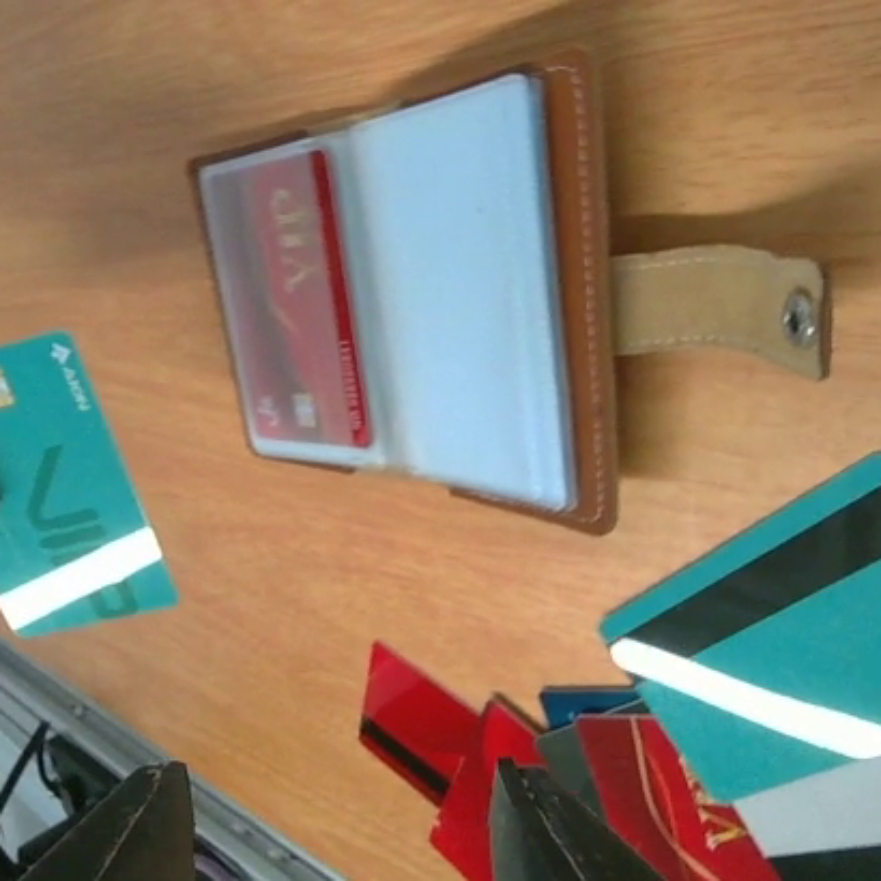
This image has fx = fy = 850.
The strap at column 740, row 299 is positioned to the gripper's right.
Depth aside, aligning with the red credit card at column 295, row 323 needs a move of 0.6 inches to the left and 0.4 inches up.
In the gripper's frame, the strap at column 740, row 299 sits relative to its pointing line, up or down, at 1.4 inches up.
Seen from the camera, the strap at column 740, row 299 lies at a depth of 6.8 inches.
